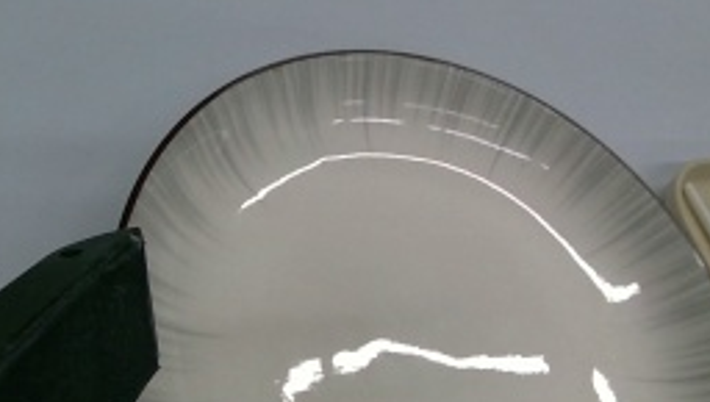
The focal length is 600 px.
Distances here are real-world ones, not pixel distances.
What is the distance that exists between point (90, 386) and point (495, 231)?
0.539 feet

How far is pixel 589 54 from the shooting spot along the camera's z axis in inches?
11.96

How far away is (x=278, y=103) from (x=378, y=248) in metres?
0.056

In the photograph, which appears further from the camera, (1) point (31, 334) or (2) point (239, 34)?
(2) point (239, 34)

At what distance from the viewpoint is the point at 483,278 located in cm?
20.4

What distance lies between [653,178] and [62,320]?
0.840 ft

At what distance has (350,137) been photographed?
0.681ft

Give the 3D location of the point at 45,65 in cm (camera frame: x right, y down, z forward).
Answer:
(-10.1, -4.4, 20.5)

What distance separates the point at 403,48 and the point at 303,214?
0.342 ft

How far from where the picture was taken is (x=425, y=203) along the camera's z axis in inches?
8.42

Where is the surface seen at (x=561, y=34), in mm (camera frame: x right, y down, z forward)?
(105, -84, 306)

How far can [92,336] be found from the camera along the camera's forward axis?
3.00 inches

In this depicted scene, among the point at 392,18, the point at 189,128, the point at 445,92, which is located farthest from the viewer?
the point at 392,18

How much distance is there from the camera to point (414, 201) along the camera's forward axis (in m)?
0.213

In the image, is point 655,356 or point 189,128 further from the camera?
point 655,356

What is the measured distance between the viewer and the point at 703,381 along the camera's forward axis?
0.177 m

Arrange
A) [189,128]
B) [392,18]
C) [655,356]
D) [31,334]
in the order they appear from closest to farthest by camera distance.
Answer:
[31,334], [189,128], [655,356], [392,18]

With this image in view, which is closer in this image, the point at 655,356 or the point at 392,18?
the point at 655,356

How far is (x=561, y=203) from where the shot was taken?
21.7 cm

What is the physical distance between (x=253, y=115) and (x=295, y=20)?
3.26 inches

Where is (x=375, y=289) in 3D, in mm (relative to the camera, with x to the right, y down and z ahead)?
(7, 28, 190)

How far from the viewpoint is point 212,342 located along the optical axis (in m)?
0.155

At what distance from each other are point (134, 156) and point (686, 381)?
187 millimetres
